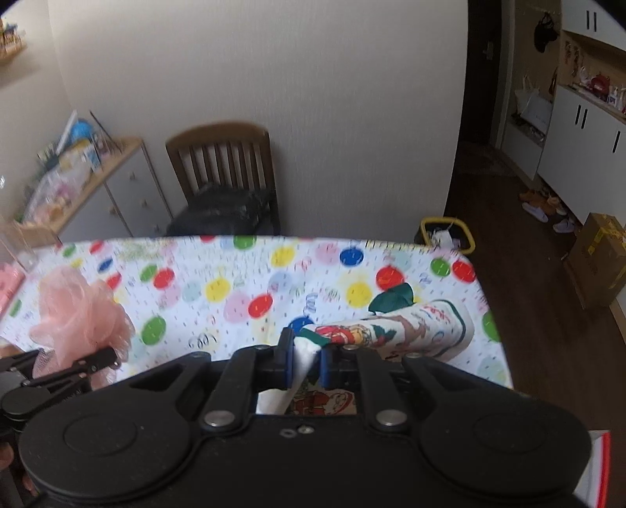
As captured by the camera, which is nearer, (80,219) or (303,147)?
(80,219)

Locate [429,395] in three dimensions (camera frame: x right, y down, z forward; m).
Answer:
(0.034, 0.036, 0.070)

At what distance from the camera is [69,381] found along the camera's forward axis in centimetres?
14.3

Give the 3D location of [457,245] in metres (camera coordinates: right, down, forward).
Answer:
(0.621, -0.087, 1.093)

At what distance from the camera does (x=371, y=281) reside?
1.331ft

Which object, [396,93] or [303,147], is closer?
[396,93]

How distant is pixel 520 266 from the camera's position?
1284mm

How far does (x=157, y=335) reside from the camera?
1.220 ft

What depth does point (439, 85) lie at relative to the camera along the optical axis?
786 millimetres

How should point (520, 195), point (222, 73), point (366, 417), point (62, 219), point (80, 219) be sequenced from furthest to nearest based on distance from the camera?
1. point (520, 195)
2. point (222, 73)
3. point (80, 219)
4. point (62, 219)
5. point (366, 417)

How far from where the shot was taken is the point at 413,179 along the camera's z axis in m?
1.073

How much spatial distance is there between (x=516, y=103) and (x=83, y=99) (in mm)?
3015

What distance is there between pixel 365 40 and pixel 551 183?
5.918ft

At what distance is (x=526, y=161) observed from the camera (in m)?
1.791

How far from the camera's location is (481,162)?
205.6 cm

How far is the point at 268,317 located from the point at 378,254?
7.56 inches

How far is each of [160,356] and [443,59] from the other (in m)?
1.110

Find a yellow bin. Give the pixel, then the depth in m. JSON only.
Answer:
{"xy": [448, 231], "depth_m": 1.148}
